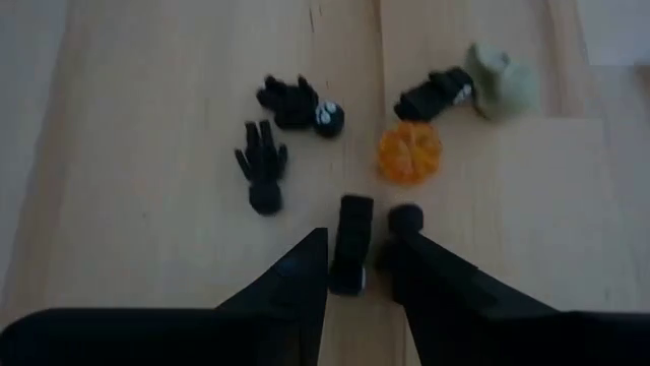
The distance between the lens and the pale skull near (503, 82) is 5 in.
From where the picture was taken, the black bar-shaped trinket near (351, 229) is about 5 in away.
